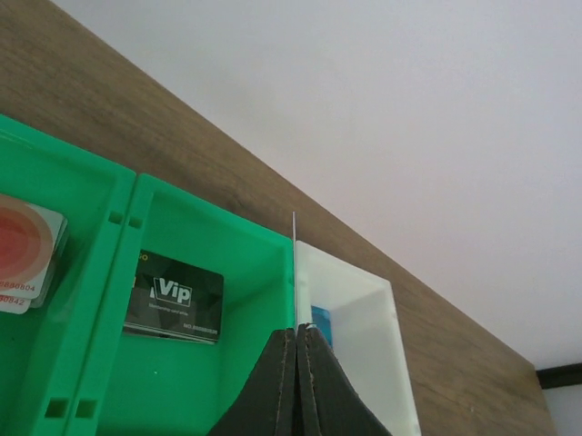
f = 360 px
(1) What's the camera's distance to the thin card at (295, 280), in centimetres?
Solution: 25.0 cm
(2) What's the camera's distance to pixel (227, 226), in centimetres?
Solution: 23.9 cm
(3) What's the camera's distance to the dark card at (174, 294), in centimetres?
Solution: 25.3 cm
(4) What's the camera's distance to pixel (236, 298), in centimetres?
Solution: 28.4 cm
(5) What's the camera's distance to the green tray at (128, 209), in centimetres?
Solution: 19.1 cm
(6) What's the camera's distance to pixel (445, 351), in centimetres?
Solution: 51.1 cm
